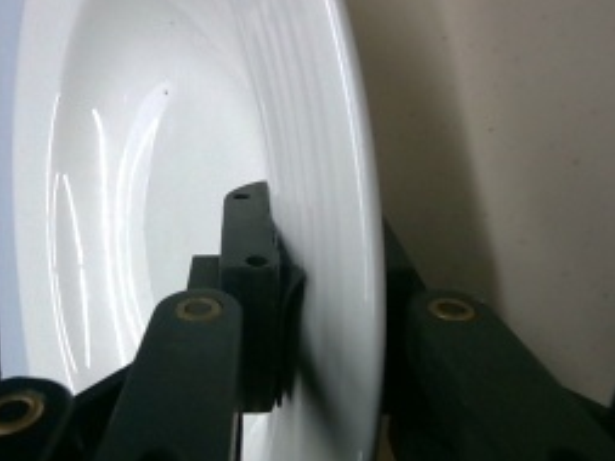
<question>Estimate the camera's range to point [570, 316]. Answer in cm.</question>
<answer>8.6</answer>
<question>I want to know how far point [105, 365] is from the camera. Answer in cm.</question>
<answer>20.8</answer>
<question>Say how far point [219, 112] is from point [127, 202]. Answer in cm.</question>
<answer>6.3</answer>
<question>In the actual world, point [545, 304] is how far from point [441, 348]? Answer in cm.</question>
<answer>3.1</answer>
<question>Judging by depth only, is point [219, 112] nearer to the viewer than point [441, 348]? (yes/no)</question>
<answer>No.</answer>
<question>Can you tell me whether point [127, 202] or point [317, 328] is closer to the camera?</question>
<answer>point [317, 328]</answer>
